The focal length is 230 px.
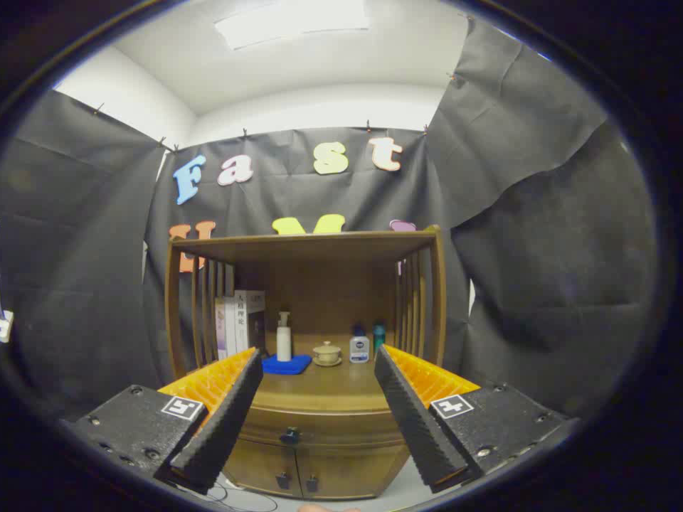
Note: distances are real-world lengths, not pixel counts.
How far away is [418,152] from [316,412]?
4.609 ft

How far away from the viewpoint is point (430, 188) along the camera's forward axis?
109.1 centimetres

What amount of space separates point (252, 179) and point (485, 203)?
1142 mm

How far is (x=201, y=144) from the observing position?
1.168 metres

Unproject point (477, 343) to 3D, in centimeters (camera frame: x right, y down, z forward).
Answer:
(57.4, 40.8, 75.4)

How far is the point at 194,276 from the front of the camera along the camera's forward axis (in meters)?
0.500

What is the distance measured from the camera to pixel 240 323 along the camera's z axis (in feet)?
1.754

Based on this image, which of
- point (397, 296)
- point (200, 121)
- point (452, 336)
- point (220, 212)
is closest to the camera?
point (397, 296)

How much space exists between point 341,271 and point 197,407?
0.666 metres

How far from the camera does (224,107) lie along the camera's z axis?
5.887ft

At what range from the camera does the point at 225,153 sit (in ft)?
3.848

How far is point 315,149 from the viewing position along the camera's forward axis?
119.3 cm

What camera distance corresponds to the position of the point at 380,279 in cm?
71.1

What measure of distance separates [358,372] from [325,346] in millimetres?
136

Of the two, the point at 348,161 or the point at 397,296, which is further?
the point at 348,161

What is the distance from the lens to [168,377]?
826 millimetres

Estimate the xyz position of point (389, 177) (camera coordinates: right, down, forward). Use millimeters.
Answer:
(259, -473, 1126)

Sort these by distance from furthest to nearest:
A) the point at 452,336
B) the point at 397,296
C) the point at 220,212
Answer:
the point at 220,212 → the point at 452,336 → the point at 397,296

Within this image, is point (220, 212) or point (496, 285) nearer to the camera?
point (496, 285)

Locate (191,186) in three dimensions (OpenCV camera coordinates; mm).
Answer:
(-869, -479, 1078)

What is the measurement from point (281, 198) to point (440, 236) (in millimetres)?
910

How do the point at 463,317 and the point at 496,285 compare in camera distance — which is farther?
the point at 463,317

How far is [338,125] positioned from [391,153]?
1.471 feet
